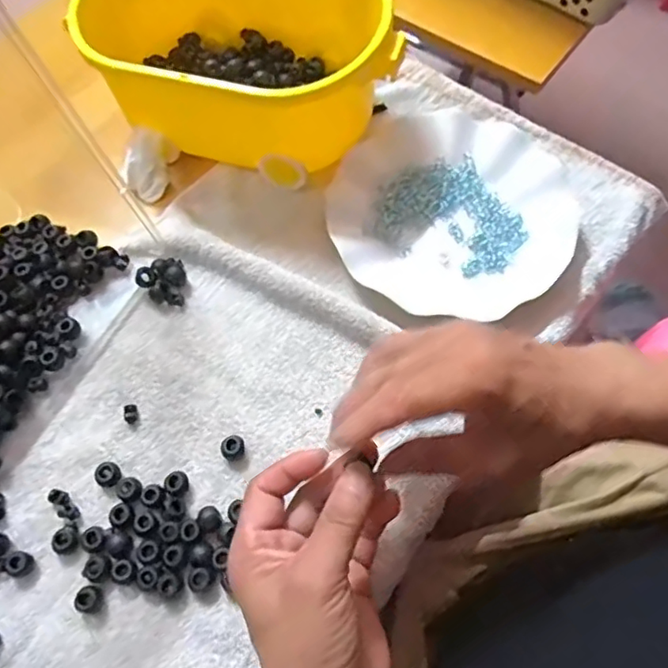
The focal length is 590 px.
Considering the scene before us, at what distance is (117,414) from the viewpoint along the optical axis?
16.07 inches

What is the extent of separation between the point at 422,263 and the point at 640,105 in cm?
126.8

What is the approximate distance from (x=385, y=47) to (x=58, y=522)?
387mm

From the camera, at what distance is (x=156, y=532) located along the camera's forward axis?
0.365 m

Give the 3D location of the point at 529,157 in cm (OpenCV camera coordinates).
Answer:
(15.8, -14.2, 47.7)

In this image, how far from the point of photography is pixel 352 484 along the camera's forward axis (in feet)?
0.995

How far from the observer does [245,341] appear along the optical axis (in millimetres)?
430

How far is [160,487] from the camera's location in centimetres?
37.7

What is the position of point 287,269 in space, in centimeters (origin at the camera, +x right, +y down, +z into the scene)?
(-3.5, -4.9, 44.6)

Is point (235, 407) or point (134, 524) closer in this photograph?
point (134, 524)

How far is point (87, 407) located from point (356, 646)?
24.8 cm

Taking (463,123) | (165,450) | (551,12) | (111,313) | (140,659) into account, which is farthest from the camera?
(551,12)

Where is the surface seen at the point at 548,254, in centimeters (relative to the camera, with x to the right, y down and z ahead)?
(15.8, -5.9, 43.7)

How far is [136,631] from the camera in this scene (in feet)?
1.150

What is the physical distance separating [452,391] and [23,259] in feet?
1.155

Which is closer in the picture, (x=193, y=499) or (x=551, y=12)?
(x=193, y=499)

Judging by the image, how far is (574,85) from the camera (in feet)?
4.697

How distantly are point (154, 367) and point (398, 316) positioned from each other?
178 millimetres

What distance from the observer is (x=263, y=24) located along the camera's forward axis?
524 mm

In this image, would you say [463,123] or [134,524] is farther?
[463,123]

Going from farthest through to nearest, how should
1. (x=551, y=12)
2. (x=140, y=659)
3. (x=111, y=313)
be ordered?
(x=551, y=12), (x=111, y=313), (x=140, y=659)

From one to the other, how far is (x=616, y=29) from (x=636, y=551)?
135.8cm

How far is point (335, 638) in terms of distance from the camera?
27.1 centimetres
